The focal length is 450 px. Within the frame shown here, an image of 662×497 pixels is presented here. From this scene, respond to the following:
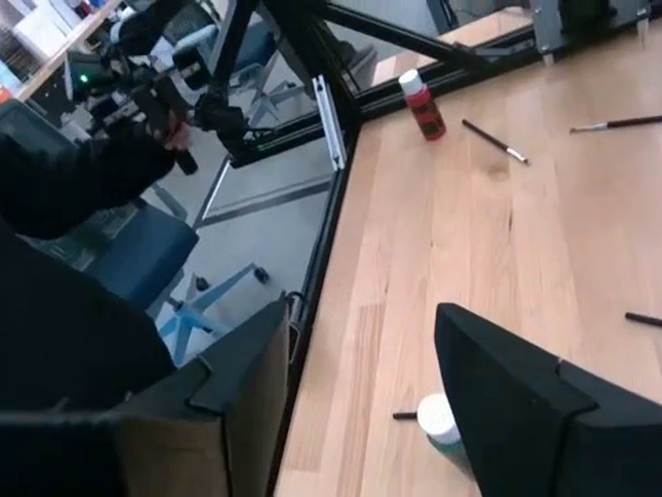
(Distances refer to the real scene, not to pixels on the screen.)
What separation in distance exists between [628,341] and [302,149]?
7.763ft

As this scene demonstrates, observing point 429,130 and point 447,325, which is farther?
point 429,130

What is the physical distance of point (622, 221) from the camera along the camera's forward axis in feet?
1.373

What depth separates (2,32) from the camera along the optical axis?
3.421m

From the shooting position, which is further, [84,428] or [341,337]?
[341,337]

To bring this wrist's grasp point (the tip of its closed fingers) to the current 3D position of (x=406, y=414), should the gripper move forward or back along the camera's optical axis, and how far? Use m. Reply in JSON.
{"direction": "forward", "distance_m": 0.300}

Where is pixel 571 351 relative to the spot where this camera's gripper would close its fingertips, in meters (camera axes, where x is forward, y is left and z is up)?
(0.263, -0.191, -0.067)

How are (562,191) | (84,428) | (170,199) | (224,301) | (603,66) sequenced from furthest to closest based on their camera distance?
(224,301)
(170,199)
(603,66)
(562,191)
(84,428)

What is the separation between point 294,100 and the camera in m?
2.979

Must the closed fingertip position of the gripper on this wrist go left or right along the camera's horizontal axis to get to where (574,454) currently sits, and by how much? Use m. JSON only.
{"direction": "right", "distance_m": 0.022}

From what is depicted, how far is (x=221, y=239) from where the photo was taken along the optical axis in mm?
2462

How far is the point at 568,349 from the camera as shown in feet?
1.229

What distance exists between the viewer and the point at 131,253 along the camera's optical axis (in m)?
1.692

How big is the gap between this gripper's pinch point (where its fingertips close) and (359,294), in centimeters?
42.8

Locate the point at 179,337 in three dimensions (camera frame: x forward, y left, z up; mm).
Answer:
(1899, 645, -379)

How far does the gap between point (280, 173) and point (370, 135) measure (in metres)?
1.890

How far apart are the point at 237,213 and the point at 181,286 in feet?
1.844

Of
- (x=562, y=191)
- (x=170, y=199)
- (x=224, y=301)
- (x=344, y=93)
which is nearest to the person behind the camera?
(x=562, y=191)

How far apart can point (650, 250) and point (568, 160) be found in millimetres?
144

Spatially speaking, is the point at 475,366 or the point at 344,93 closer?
the point at 475,366

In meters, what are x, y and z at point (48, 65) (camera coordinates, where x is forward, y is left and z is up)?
(3.332, 2.145, 1.388)

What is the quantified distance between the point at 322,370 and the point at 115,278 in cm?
138.2

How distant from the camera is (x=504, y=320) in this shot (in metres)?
0.420

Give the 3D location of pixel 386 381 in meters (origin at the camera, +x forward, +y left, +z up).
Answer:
(0.444, -0.055, -0.132)

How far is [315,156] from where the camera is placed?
8.155 ft

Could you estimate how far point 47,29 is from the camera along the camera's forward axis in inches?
134.29

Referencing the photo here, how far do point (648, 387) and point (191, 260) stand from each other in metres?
2.398
